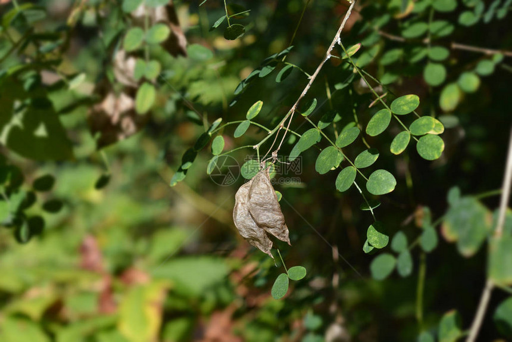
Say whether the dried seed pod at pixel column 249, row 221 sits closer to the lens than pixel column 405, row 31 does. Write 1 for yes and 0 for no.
1
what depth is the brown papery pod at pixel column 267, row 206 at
Roughly 46.5 cm.
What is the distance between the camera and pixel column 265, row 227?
Roughly 47.5 cm.
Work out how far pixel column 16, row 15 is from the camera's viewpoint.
Roughly 71.5 cm.
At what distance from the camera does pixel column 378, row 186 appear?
Roughly 48.2 cm.
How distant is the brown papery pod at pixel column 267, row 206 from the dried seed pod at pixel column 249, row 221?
Roughly 2.2 cm.
